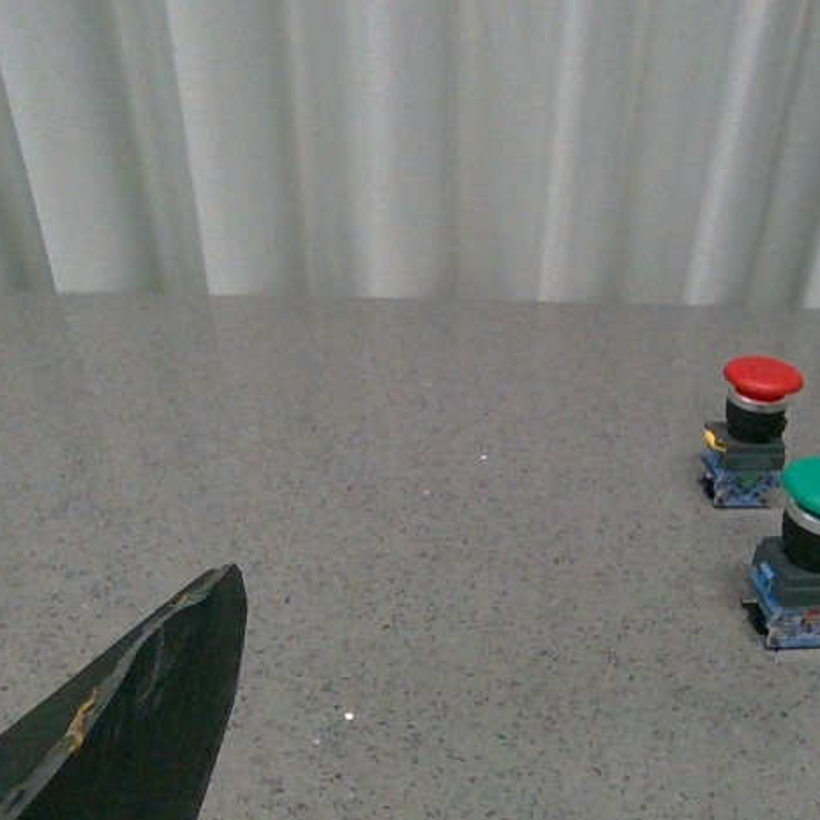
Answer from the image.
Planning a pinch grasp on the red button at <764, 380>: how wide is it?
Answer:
About 3.6cm across.
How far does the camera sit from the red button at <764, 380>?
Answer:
The depth is 34.6cm.
